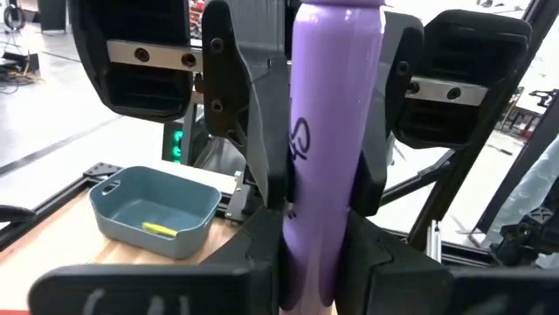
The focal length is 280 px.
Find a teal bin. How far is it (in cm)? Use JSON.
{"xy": [157, 210], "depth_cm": 61.4}
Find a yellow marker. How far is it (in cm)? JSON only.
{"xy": [159, 229], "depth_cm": 53.5}
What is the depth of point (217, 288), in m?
0.035
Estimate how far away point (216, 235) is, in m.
0.589
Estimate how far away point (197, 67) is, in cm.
12.8
